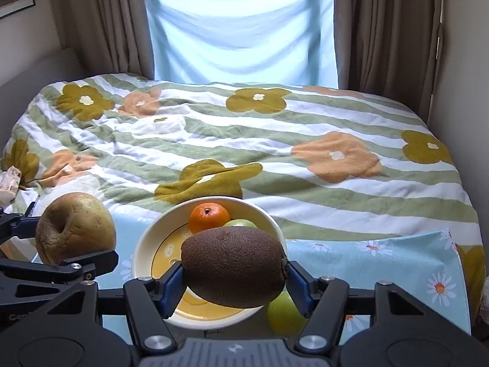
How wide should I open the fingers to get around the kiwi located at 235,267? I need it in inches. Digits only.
2.0
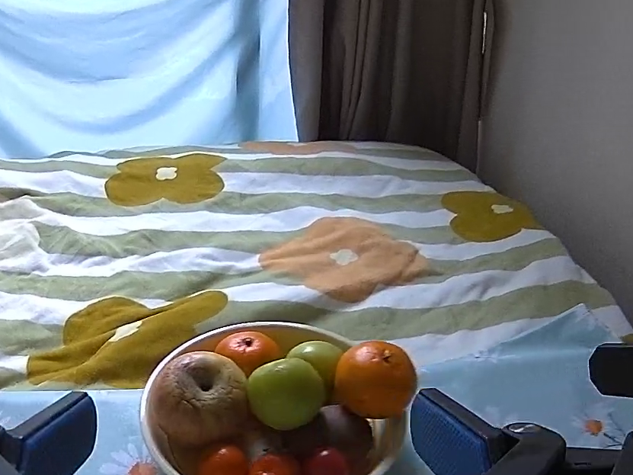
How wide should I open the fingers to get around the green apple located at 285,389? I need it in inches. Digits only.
2.1
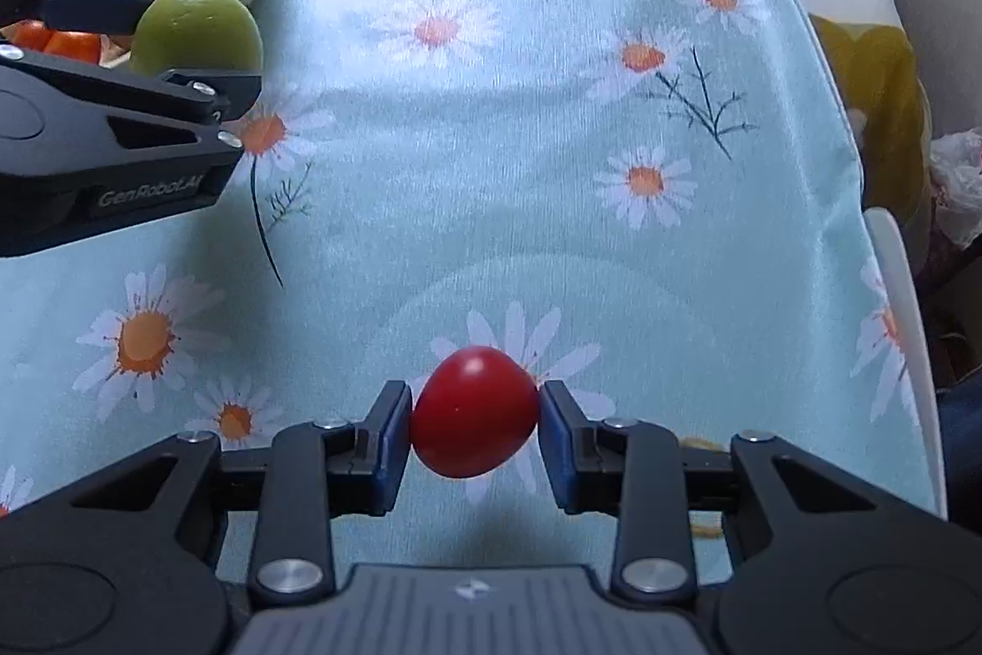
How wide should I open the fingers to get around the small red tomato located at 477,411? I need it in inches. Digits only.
1.0
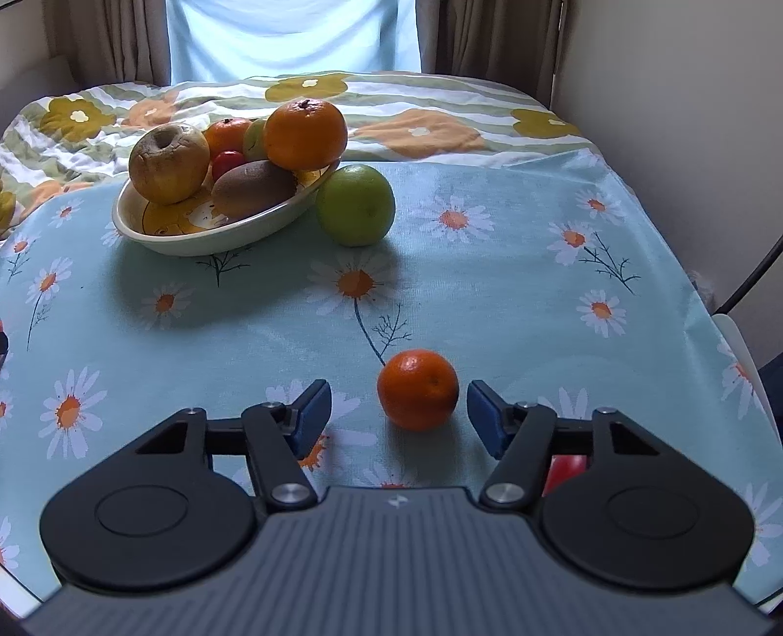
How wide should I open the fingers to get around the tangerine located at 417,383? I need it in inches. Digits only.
1.3
